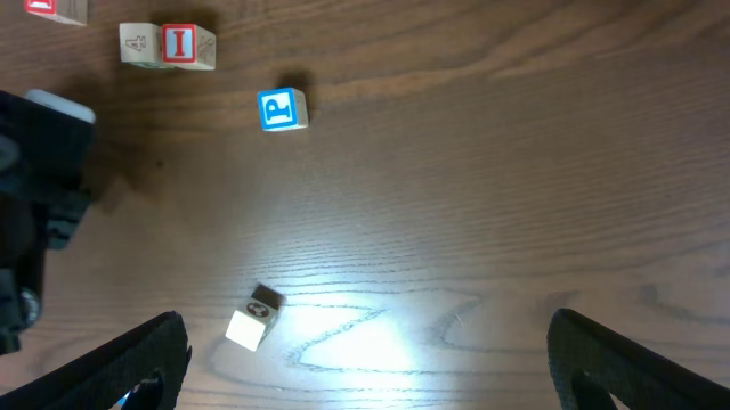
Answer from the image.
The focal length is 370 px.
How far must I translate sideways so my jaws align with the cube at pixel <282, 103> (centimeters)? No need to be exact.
left 6
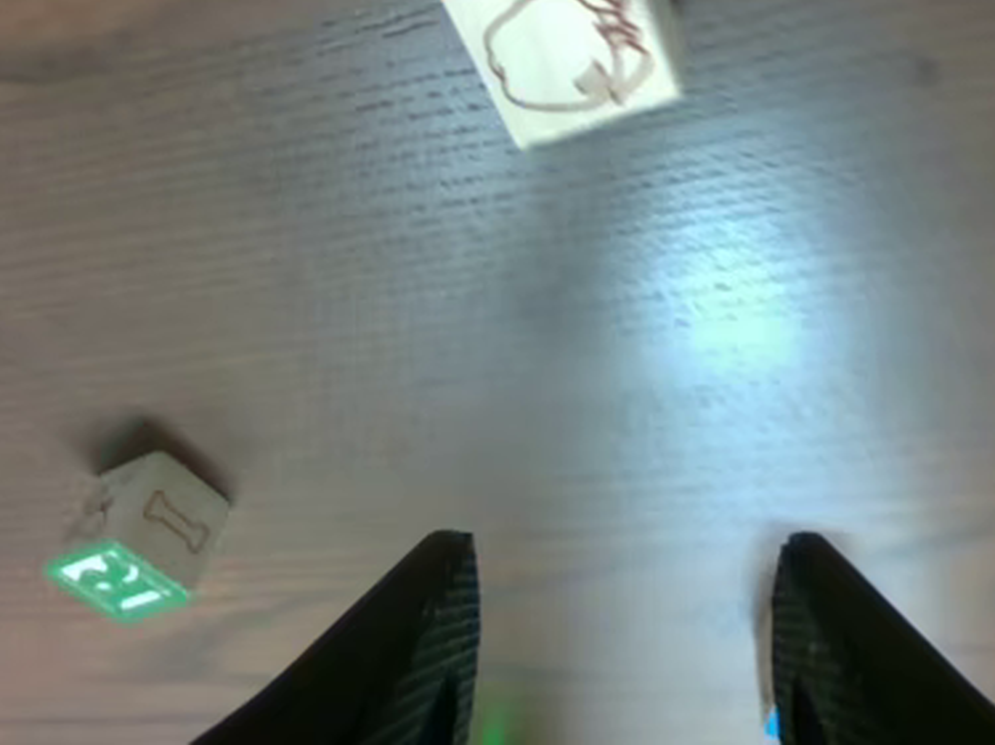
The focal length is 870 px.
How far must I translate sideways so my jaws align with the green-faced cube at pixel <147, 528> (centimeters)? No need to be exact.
left 12
